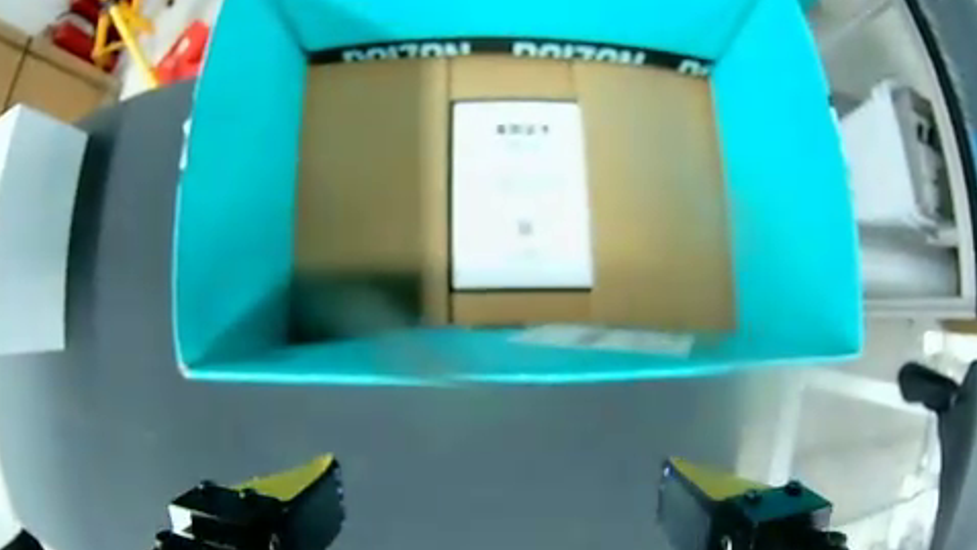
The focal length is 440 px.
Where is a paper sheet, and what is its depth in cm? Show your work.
Pixel: (522, 197)
Edges: (450, 196), (587, 196)
Apparent size = 587 - 450 = 137 px
Real size ≈ 11.3 cm
Distance = focal length · real size / apparent size = 440 · 11.3 / 137 = 36.3 cm
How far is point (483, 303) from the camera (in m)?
0.347
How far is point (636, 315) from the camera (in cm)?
34.9
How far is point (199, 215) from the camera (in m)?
0.208
